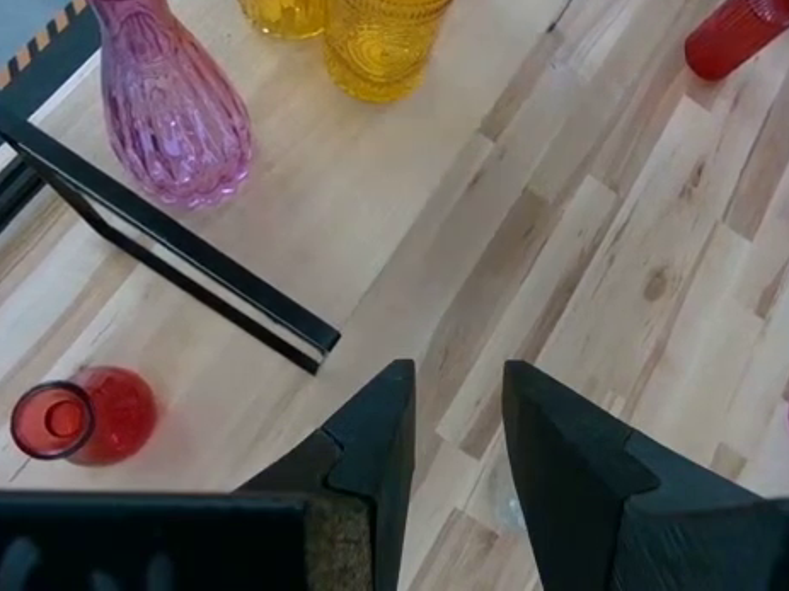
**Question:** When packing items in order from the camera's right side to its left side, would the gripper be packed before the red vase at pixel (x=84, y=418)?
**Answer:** yes

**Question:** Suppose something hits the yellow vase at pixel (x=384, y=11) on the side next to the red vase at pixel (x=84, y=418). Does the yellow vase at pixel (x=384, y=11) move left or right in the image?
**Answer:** right

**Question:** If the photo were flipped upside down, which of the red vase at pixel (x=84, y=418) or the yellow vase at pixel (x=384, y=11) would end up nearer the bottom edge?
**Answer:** the yellow vase

